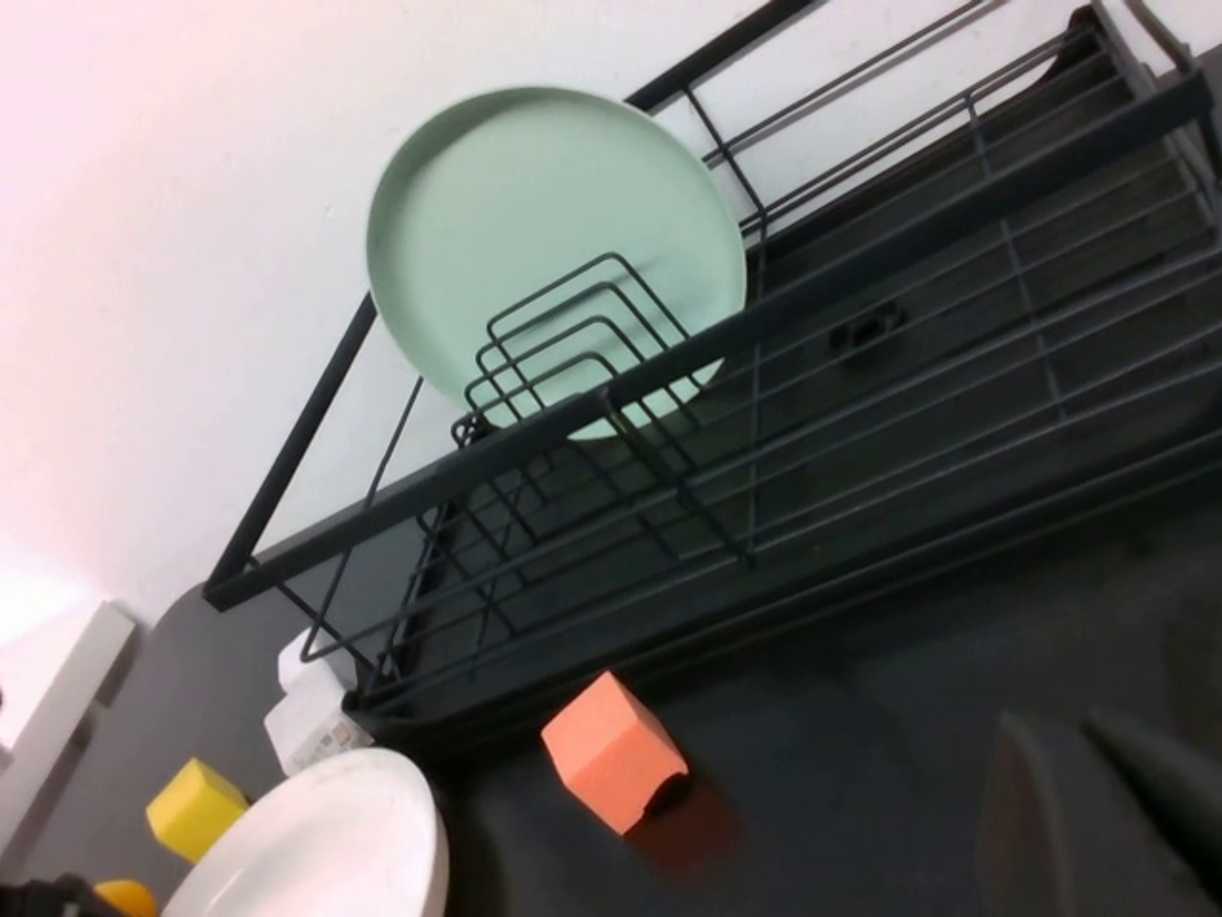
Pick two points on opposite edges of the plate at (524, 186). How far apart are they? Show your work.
Physical span ≈ 18.4 cm
Edge pixels: (384, 321), (694, 156)
Span in the image = √((694 − 384)² + (321 − 156)²) = 351 px
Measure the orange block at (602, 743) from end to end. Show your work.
Physical span ≈ 5.1 cm
Edge pixels: (565, 706), (654, 796)
Span in the image = √((654 − 565)² + (796 − 706)²) = 127 px
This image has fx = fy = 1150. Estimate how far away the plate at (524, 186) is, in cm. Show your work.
Depth = focal length × physical span / span in the image = 1150 × 18.4 / 351 = 60.3 cm
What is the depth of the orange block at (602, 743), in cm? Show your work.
Depth = focal length × physical span / span in the image = 1150 × 5.1 / 127 = 46.2 cm
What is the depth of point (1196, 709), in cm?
34.0
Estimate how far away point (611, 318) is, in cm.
62.0
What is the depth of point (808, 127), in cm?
70.4
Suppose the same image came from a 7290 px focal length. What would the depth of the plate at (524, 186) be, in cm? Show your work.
Depth = focal length × physical span / span in the image = 7290 × 18.4 / 351 = 382.2 cm
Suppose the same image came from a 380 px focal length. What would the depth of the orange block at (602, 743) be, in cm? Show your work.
Depth = focal length × physical span / span in the image = 380 × 5.1 / 127 = 15.3 cm
